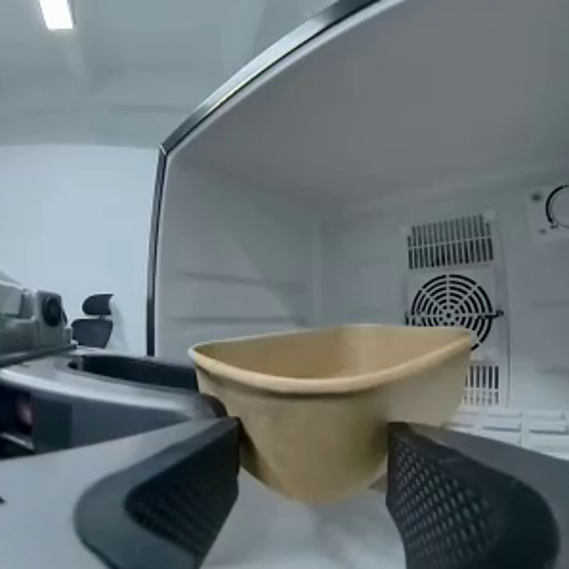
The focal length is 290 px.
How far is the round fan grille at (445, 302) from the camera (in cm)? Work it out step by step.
Physical span ~ 8.0 cm
Opposite edges: (416, 293), (493, 317)
Span in the image = sqrt((493 - 416)**2 + (317 - 293)**2) = 81 px
Distance from the camera = focal length * physical span / span in the image = 290 * 8.0 / 81 = 28.6 cm
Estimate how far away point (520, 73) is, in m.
0.125
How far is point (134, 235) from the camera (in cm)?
208.9
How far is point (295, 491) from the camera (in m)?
0.092
